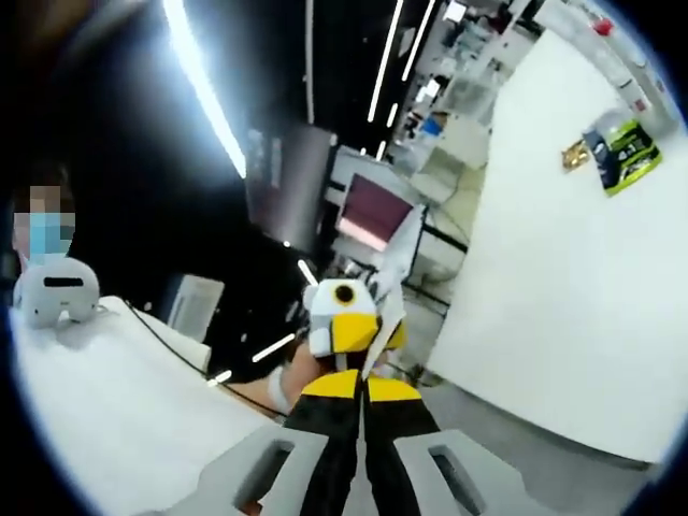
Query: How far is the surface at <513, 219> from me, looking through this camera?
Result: Somewhere near 37.2 centimetres.
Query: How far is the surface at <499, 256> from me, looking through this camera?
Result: Somewhere near 38.1 centimetres.
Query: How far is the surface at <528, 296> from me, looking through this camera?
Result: Somewhere near 25.9 centimetres.
